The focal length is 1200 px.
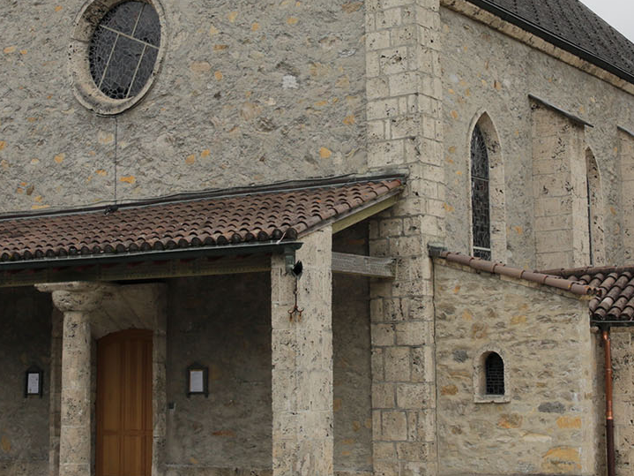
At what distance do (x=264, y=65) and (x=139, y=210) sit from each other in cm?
281

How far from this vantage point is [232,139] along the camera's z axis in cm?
1725

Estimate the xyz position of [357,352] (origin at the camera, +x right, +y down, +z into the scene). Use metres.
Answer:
(0.53, 1.49, 15.97)

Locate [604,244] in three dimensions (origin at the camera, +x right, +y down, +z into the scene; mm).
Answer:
(5181, 99, 21708)

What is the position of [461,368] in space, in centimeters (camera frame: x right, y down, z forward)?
(182, 163, 1528)

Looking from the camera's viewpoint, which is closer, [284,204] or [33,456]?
[284,204]

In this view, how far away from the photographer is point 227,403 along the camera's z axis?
55.3ft

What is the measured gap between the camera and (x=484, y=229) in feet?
59.1

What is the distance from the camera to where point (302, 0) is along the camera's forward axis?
1677 cm

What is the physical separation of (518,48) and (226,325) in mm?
6534

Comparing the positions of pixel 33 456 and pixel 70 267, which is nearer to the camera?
pixel 70 267

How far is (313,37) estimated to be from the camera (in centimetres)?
1662

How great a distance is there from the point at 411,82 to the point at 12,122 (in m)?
7.42

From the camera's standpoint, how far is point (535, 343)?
14757 mm

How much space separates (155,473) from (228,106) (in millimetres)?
5270

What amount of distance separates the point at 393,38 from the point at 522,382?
478cm

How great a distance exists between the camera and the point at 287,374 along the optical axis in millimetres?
13715

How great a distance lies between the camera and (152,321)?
17256mm

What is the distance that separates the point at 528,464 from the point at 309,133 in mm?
5250

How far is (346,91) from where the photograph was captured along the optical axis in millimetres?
16294
